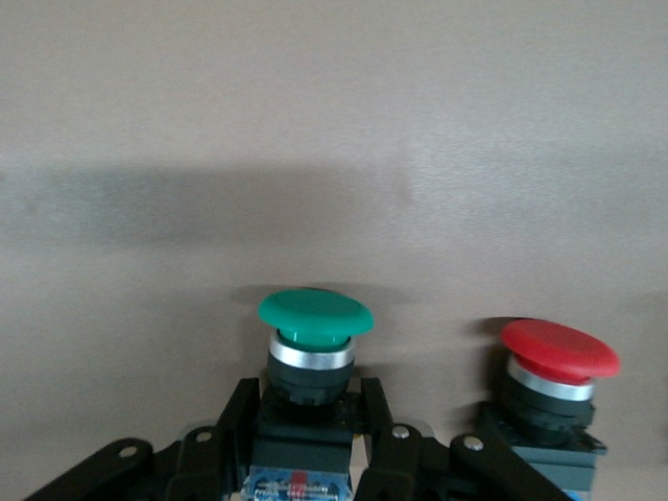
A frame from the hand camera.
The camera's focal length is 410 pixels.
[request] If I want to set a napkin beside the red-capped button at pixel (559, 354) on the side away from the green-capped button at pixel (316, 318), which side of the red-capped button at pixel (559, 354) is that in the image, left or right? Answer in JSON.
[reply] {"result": "right"}
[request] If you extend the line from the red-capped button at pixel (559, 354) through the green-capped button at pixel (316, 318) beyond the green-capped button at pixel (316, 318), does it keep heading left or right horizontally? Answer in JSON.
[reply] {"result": "left"}
